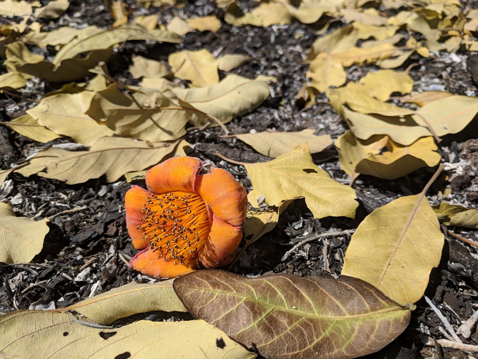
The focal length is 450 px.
Planning a pinch grasp: is the flower center at <176, 225> narrower than the 8 cm finger gap? (Y/N)
Y

What's the actual width across the orange flower at <185, 218>?
8.8 cm

I'm curious how long the curled dry leaf at <97, 160> is.
12.6 cm

How far does the camera sit from the curled dry leaf at <97, 160>?
35.6 cm

